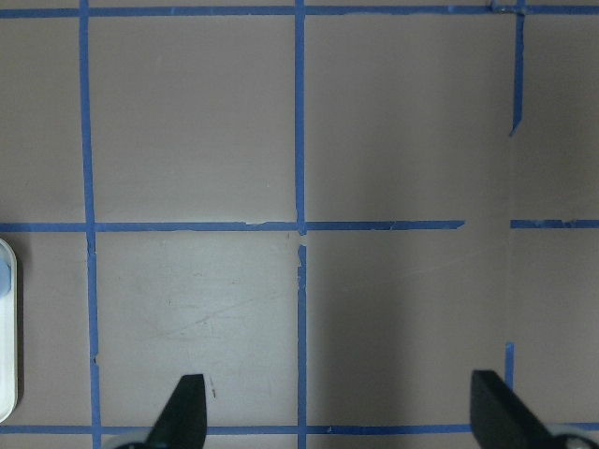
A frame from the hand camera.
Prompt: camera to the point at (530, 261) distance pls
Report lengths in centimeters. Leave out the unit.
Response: 49.5

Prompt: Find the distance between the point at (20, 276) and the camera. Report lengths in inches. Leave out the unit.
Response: 19.6

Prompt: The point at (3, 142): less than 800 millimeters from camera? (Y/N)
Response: Y.

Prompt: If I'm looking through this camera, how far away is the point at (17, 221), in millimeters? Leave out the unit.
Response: 494

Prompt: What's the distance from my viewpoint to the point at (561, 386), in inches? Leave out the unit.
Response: 19.9

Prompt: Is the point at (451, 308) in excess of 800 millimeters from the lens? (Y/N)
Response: N.

